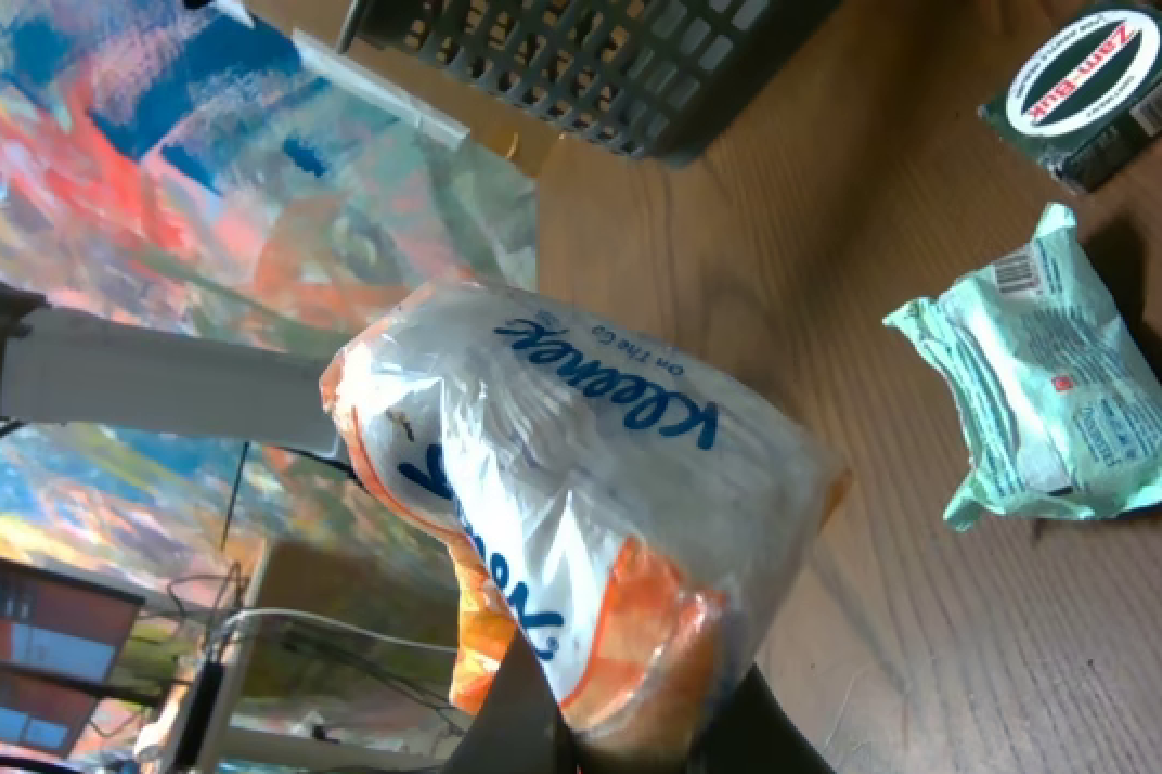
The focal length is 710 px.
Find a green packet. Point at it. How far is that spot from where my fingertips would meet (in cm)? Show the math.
Where the fingertips would meet: at (601, 645), depth: about 9.5 cm
Green packet: at (1078, 441), depth: about 22.3 cm
Ahead = object depth - fingertip depth = 22.3 - 9.5 = 12.8 cm
Right of the fingertips: about 15.2 cm
Down from the fingertips: about -1.8 cm
Distance = sqrt(ahead^2 + right^2 + down^2) = sqrt(12.8^2 + 15.2^2 + (-1.8)^2) = 20.0 cm
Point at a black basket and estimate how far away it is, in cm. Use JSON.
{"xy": [636, 72], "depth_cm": 51.8}
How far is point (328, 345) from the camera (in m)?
1.20
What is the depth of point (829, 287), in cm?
39.5
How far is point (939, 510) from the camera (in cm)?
28.9
